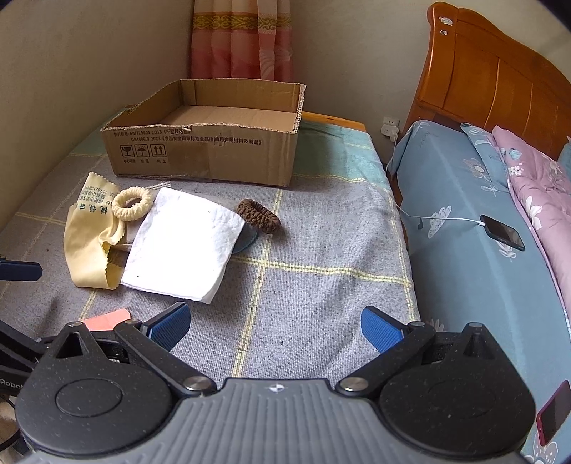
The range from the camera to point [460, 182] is 0.63 meters.
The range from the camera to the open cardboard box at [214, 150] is 0.28 meters.
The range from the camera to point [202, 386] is 0.06 meters.
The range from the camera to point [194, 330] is 0.20 meters.
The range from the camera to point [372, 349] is 0.20 meters.
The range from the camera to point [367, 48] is 0.91 meters.
